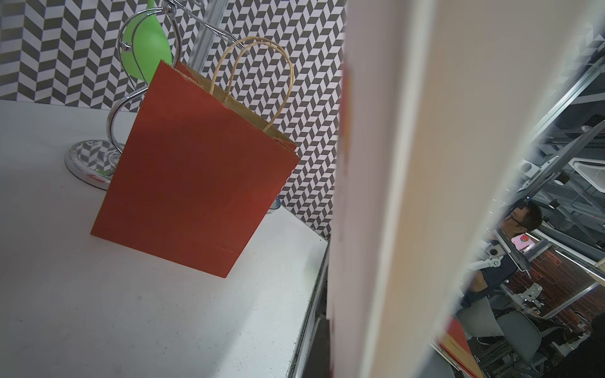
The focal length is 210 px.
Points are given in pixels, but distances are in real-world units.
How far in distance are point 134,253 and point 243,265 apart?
182mm

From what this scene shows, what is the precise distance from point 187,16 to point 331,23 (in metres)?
0.41

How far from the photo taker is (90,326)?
248 mm

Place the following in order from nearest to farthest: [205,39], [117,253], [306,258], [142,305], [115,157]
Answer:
[142,305]
[117,253]
[115,157]
[306,258]
[205,39]

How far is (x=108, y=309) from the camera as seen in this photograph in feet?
0.88

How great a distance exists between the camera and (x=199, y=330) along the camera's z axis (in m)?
0.31

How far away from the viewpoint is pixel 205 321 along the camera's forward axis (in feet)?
1.08

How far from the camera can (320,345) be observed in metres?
0.08

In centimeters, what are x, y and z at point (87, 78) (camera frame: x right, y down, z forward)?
(-53.9, -26.9, 48.9)

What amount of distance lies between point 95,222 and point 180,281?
14.2cm

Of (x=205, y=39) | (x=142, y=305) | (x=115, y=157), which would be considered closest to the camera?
(x=142, y=305)

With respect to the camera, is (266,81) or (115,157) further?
(266,81)

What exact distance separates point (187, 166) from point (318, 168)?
513 mm

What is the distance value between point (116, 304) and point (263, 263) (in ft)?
0.84

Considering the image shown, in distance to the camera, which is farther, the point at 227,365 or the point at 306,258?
the point at 306,258

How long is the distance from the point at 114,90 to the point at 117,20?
0.522ft

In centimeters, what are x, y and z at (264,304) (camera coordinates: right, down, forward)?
(-11.3, 18.6, 41.8)

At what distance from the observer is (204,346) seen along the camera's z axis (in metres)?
0.30

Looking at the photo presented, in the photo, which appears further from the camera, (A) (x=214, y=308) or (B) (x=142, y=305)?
(A) (x=214, y=308)

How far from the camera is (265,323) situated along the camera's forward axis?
0.39m

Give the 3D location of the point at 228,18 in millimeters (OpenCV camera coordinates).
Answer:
(-294, -548, 669)

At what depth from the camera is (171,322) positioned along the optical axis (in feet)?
0.98

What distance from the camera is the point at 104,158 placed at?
0.41 m
